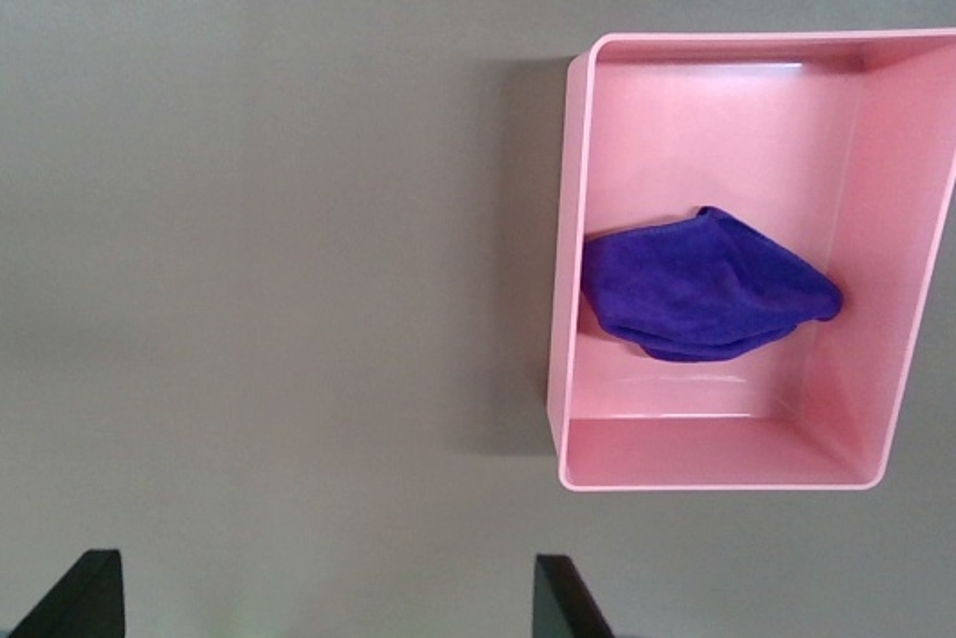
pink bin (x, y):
(577, 241)
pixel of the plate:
No plate in this image.
